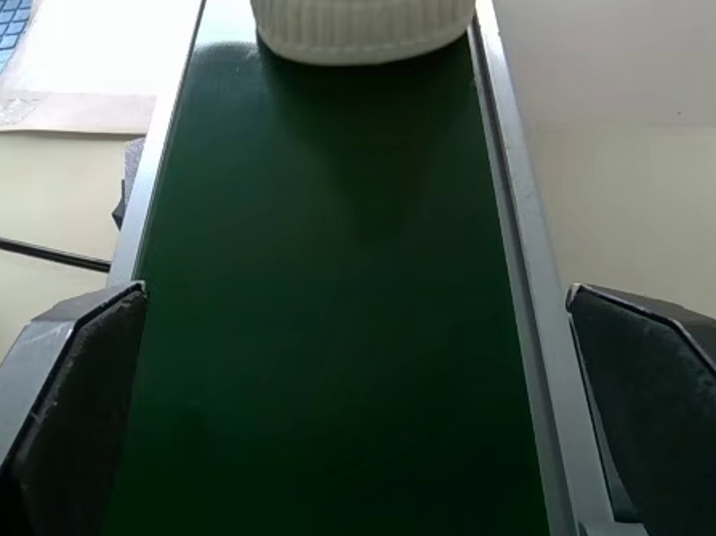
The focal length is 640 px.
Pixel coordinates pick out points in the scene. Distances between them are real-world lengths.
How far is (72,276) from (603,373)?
0.171 meters

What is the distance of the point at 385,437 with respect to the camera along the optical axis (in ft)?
0.359

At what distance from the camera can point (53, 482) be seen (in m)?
0.062

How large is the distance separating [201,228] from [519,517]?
0.278 ft

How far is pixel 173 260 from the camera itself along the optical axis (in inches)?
5.19

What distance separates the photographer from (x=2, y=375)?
0.065m

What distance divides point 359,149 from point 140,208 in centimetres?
5.2

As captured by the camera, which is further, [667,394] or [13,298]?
[13,298]

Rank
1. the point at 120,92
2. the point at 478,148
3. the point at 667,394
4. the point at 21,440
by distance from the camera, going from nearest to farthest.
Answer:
the point at 21,440
the point at 667,394
the point at 478,148
the point at 120,92

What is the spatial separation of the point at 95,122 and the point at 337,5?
145 mm

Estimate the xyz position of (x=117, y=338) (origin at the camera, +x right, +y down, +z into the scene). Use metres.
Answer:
(-0.034, 0.010, 0.086)

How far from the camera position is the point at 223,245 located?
133 millimetres

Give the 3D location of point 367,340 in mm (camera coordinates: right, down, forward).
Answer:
(2, 14, 120)

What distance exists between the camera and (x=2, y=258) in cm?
21.0

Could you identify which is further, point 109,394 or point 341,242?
point 341,242

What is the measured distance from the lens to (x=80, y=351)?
0.071m

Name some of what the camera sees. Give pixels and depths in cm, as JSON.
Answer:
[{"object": "green conveyor belt", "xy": [337, 336], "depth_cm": 12.1}]

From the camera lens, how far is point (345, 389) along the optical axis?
0.376 ft
